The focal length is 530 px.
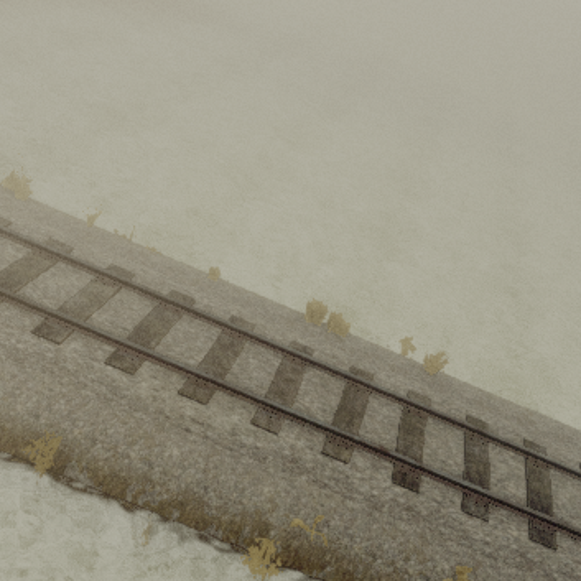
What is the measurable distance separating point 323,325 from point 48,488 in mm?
6545

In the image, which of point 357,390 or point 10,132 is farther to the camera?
point 10,132

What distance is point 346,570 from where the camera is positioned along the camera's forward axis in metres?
8.41

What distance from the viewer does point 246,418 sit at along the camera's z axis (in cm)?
977

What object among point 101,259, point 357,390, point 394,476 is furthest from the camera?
point 101,259

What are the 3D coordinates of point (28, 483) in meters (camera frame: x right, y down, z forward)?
(-4.12, 3.12, 8.99)

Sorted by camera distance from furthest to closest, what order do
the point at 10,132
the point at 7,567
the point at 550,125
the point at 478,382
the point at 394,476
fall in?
the point at 550,125 → the point at 10,132 → the point at 478,382 → the point at 394,476 → the point at 7,567

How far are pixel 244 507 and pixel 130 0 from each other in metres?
29.6

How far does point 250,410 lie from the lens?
32.7 ft

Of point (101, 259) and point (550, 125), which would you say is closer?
point (101, 259)

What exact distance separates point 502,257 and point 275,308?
12.2 metres

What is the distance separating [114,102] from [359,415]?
15.9 meters

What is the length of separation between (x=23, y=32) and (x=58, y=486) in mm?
20285

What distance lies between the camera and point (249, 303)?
41.2 ft

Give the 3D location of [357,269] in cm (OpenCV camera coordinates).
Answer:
(230, -67, 1713)

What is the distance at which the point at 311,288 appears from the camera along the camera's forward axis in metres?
15.6

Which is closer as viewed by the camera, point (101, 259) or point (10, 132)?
point (101, 259)

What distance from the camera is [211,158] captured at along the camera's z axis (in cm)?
1983

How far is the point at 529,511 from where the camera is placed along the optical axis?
936 cm

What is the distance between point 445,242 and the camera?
20330mm

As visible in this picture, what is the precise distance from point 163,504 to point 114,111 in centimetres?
1570

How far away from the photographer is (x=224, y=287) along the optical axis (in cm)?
1294

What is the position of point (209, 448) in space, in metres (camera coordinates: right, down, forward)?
(-1.34, 2.76, 9.30)
